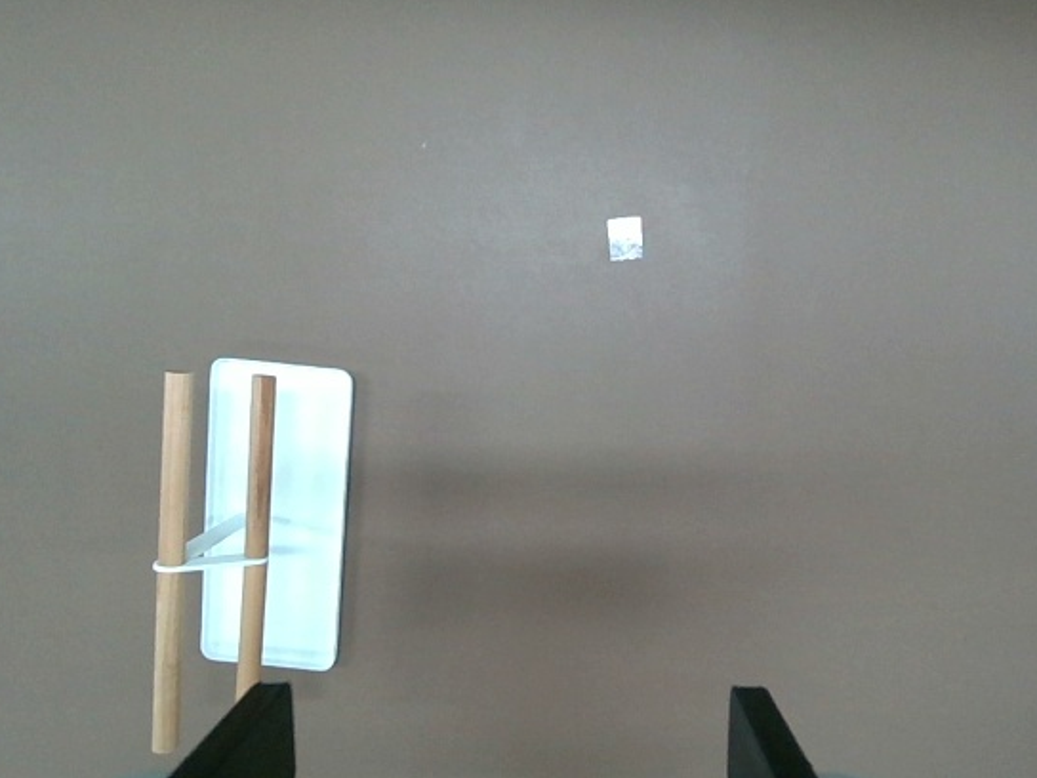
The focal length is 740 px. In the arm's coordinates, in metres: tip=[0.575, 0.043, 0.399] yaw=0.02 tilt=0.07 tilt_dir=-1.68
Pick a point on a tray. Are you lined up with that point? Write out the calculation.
Tray: at (309, 529)
Spot straight below the gripper: (552, 419)
Gap right in the image: about -0.189 m
Gap up in the image: about -0.082 m
Image right, in the arm's axes = (cos(yaw), sin(yaw)) = (cos(0.02), sin(0.02)) = (1.000, 0.020)
Image up, in the arm's axes = (-sin(yaw), cos(yaw)) = (-0.020, 1.000)
Move = gap right * image right + gap up * image up = -0.189 * (1.000, 0.020) + (-0.082) * (-0.020, 1.000) = (-0.187, -0.086) m
New position = tip + move = (0.575, 0.043) + (-0.187, -0.086) = (0.388, -0.043) m
Distance to move = sqrt((-0.187)^2 + (-0.086)^2) = 0.206 m
Lined up (within 0.02 m)? 0.206 >= 0.02, so no
